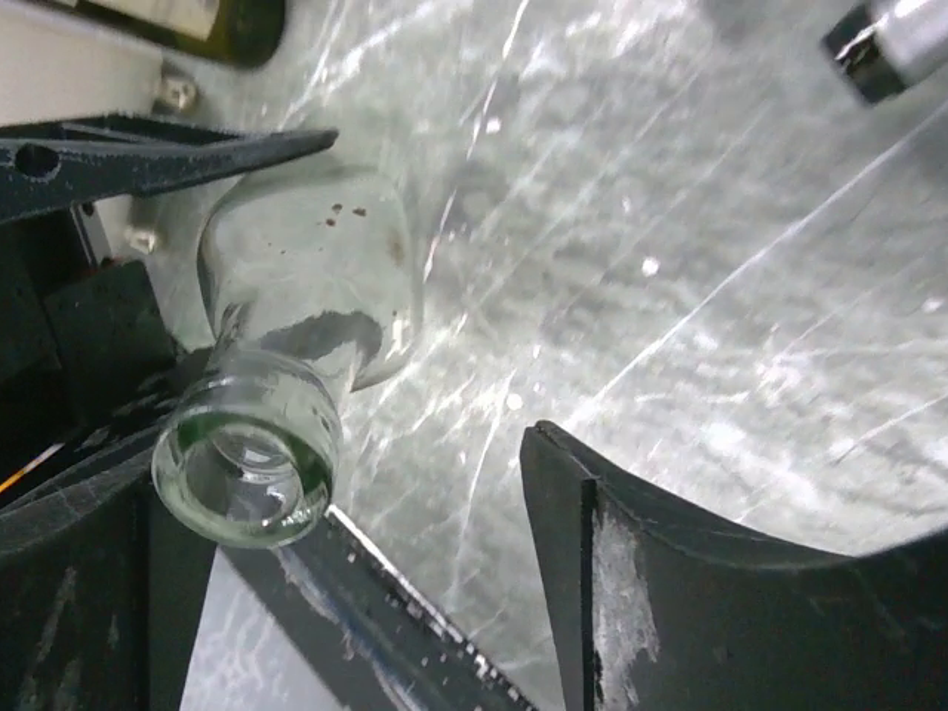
Measured sideways from the fingers, the position of the black cap is 13.5 centimetres to the right.
Measured sideways from the fingers, the position of the bottle at (227, 451) is 2.2 centimetres to the left.
The along-axis distance from the fingertips to the black cap works out to 10.6 centimetres.
